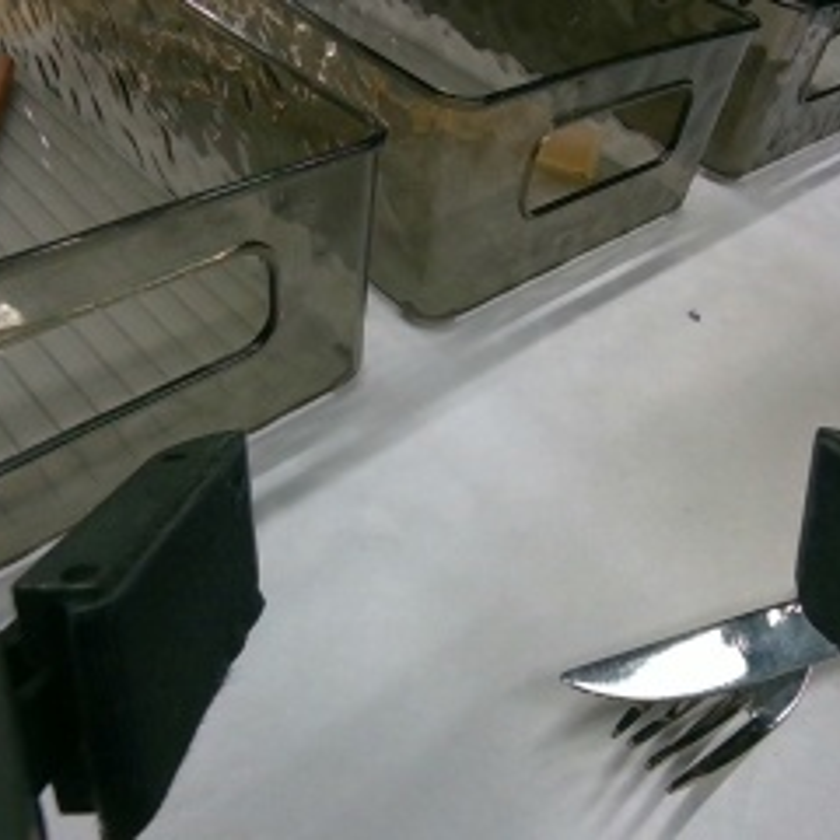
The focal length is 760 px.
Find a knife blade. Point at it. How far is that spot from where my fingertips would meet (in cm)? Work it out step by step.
Where the fingertips would meet: pixel (533, 471), depth ≈ 11.4 cm
Knife blade: pixel (761, 645), depth ≈ 17.8 cm
Ahead = object depth - fingertip depth = 17.8 - 11.4 = 6.4 cm
Right of the fingertips ≈ 5.9 cm
Down from the fingertips ≈ 4.5 cm
Total distance = √(ahead² + right² + down²) = √(6.4² + 5.9² + 4.5²) = 9.8 cm
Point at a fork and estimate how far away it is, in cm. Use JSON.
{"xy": [771, 698], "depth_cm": 17.4}
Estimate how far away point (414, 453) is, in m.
0.21
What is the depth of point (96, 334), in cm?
21.7
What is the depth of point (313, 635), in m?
0.17
